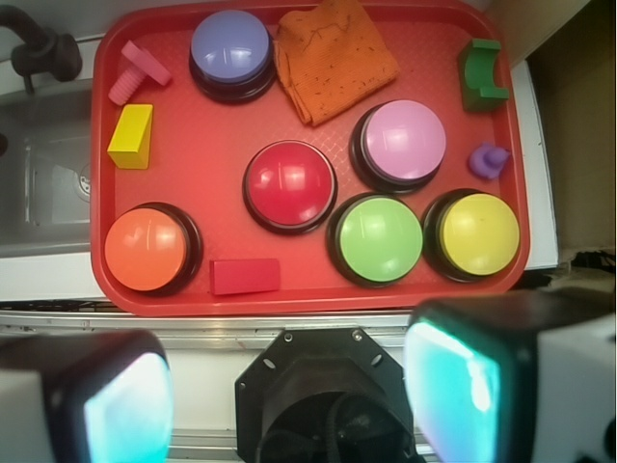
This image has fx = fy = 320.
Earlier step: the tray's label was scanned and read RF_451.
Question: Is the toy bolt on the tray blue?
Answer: No, it's pink.

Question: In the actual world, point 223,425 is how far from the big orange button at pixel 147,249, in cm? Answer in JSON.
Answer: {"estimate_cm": 17.7}

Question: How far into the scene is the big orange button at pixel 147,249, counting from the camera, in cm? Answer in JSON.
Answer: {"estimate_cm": 27.3}

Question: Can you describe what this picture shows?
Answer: A red tray beside a sink holds several round colored buttons, an orange cloth and some small toy pieces, with a gripper's glowing fingers at the bottom of the view.

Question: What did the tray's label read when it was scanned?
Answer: RF_451

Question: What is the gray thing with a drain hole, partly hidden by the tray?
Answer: A sink basin.

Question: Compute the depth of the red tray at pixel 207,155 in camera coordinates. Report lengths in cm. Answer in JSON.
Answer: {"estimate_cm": 30.5}

